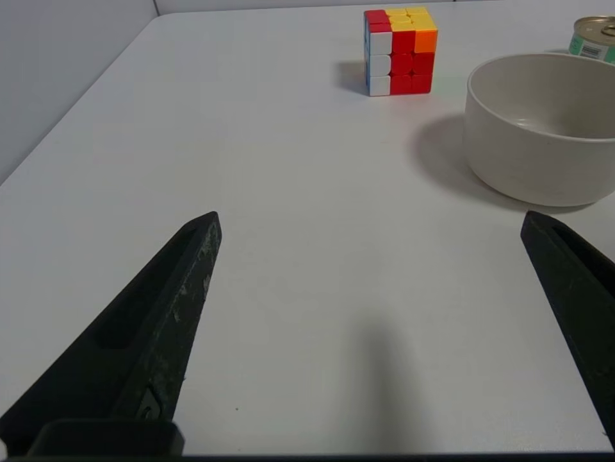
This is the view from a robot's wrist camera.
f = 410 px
Question: How far does the camera sit from the spot at pixel [206, 358]?
Answer: 19.9cm

Question: I need to know: is the spot at pixel [85, 102] over 17cm from the camera?
Answer: yes

Question: Can you tell how far the spot at pixel [273, 31] is from the camera?
Answer: 48.7cm

